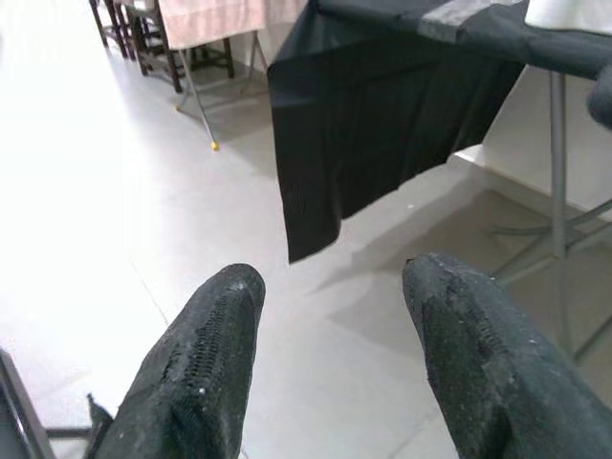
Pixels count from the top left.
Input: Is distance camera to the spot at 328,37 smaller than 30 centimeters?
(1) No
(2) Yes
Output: 1
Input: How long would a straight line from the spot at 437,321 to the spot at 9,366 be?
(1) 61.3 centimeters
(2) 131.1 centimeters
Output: 1
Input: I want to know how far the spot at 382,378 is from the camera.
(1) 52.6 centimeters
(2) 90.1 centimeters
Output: 2
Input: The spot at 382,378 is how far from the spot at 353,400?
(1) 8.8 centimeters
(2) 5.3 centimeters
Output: 1
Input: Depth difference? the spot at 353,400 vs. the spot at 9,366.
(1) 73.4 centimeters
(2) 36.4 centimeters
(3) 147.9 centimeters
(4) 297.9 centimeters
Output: 2
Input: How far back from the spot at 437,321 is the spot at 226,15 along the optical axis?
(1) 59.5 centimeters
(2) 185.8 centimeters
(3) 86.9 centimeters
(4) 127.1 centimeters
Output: 4
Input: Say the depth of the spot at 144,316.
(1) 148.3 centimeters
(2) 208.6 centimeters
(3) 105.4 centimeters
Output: 3
